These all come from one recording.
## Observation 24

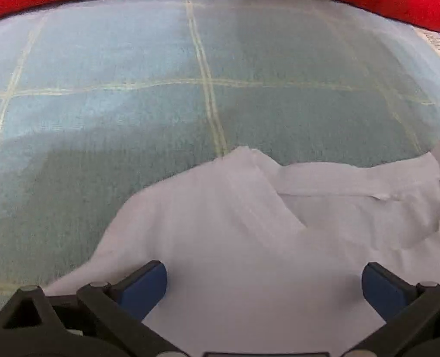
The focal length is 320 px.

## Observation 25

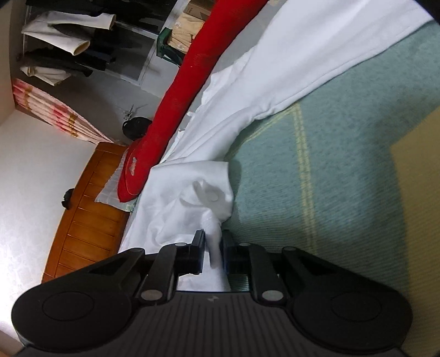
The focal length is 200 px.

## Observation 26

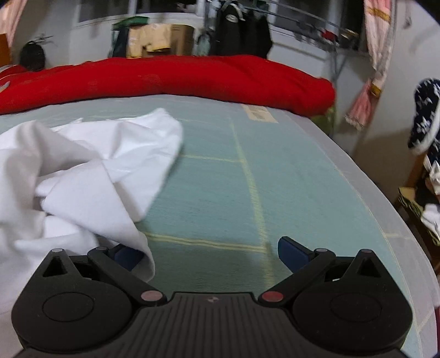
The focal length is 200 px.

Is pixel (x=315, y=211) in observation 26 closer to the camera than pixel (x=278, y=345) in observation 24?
no
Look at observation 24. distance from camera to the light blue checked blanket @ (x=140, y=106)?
8.2 inches
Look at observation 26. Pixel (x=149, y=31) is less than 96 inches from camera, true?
yes
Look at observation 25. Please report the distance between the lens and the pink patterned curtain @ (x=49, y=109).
56.7 inches
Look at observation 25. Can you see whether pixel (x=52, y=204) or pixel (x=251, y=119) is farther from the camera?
pixel (x=52, y=204)
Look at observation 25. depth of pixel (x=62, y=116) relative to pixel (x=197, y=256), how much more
56.4 inches
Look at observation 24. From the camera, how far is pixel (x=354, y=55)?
11.6 inches
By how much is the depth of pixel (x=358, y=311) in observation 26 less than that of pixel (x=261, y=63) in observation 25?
4.1 inches
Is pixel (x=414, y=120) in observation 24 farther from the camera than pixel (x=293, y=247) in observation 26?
yes
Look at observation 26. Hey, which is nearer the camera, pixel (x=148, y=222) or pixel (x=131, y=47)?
pixel (x=148, y=222)
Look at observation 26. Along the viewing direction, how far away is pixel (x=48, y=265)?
2.5 inches
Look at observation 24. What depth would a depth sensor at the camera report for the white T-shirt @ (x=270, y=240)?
5.9 inches
